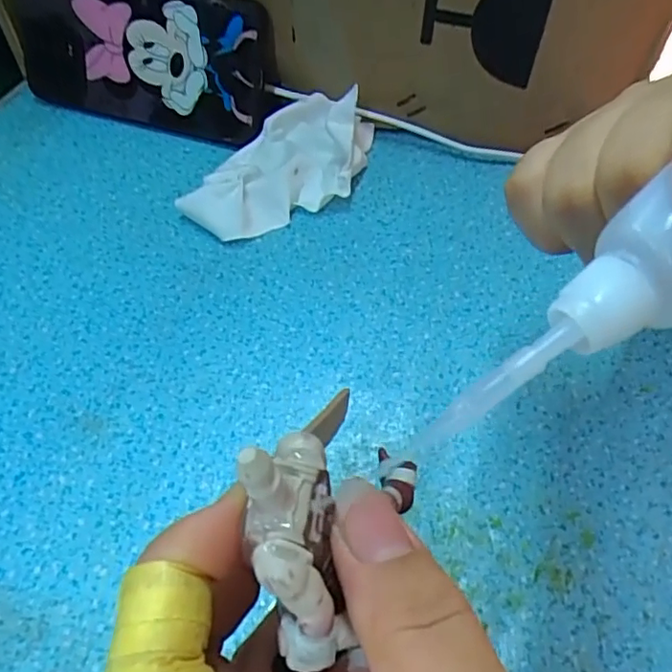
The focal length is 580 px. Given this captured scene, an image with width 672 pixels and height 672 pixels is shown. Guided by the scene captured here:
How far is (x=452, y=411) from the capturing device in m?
0.233

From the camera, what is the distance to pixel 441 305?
0.267m

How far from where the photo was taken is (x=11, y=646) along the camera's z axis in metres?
0.179

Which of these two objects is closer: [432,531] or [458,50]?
[432,531]

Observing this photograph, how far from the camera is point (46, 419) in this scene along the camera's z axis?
229mm

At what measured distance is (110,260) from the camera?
0.931 feet

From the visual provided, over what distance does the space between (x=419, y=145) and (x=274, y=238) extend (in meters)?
0.112

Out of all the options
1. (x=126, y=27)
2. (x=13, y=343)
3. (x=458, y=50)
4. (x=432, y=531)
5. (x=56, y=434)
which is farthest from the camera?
(x=126, y=27)

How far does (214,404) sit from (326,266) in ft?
0.293

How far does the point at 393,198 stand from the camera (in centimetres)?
31.4

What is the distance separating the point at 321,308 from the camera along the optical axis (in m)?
0.266

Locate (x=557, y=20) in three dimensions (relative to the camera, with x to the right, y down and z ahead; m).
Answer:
(0.102, -0.145, 0.270)

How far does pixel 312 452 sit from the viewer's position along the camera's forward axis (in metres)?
0.116

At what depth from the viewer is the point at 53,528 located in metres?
0.203

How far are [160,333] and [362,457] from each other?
0.345ft

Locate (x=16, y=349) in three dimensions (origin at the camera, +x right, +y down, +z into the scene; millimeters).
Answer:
(-136, 6, 250)

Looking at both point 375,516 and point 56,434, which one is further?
point 56,434

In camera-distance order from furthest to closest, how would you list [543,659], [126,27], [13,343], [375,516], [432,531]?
[126,27]
[13,343]
[432,531]
[543,659]
[375,516]

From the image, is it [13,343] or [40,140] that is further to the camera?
[40,140]

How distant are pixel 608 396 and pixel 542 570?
8.1cm

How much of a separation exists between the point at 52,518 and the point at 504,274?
217 mm

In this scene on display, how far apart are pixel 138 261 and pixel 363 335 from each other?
116 mm

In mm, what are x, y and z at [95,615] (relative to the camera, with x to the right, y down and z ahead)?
(-77, 89, 186)
